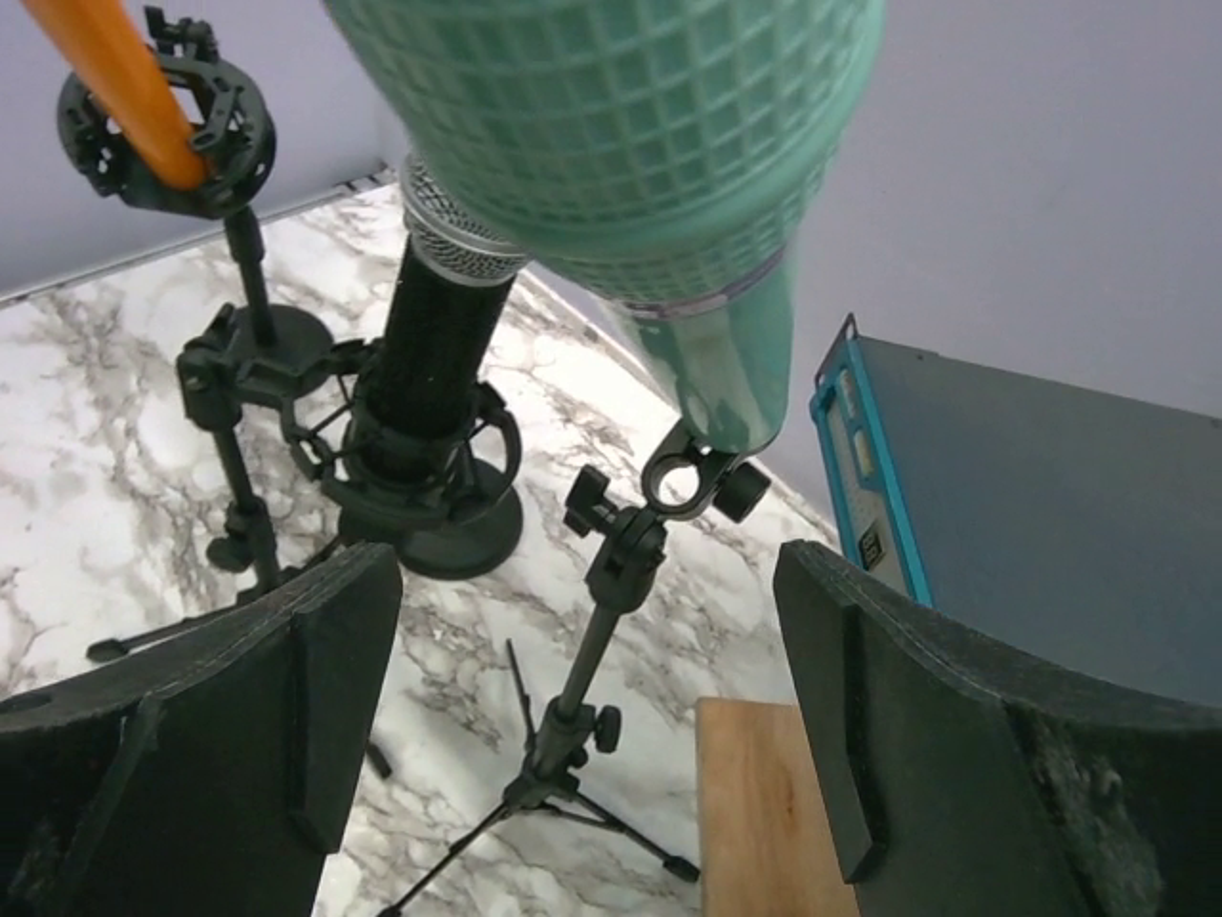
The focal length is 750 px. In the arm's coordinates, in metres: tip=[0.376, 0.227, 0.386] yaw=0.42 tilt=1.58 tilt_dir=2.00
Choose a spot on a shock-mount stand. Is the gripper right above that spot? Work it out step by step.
Shock-mount stand: at (625, 564)
Going straight down, the gripper lands at: (461, 913)
Error right in the image ≈ 0.025 m
Error up in the image ≈ 0.047 m
Image right, in the arm's axes = (cos(yaw), sin(yaw)) = (cos(0.42), sin(0.42)) = (0.913, 0.408)
Image up, in the arm's axes = (-sin(yaw), cos(yaw)) = (-0.408, 0.913)
Move = error right * image right + error up * image up = 0.025 * (0.913, 0.408) + 0.047 * (-0.408, 0.913) = (0.004, 0.053) m
Target = tip + move = (0.376, 0.227) + (0.004, 0.053) = (0.380, 0.280) m
Distance to move = sqrt(0.004^2 + 0.053^2) = 0.053 m
Lined up (within 0.02 m)? 0.053 >= 0.02, so no
